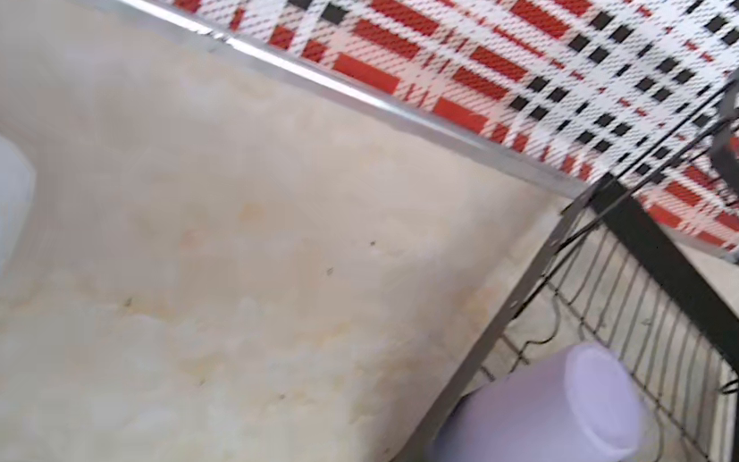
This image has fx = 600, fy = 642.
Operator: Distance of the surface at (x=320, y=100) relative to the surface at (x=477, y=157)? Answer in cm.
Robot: 18.1
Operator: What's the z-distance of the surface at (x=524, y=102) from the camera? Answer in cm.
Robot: 66.4
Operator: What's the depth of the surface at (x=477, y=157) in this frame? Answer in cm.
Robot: 65.7
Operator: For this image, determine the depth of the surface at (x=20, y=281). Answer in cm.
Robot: 38.1
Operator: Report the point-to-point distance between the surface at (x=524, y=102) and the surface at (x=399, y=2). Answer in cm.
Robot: 18.7
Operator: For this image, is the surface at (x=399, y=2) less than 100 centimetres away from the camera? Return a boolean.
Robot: True
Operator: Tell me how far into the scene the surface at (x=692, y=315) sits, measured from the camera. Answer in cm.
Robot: 63.3
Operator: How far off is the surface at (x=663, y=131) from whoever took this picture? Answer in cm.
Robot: 69.7
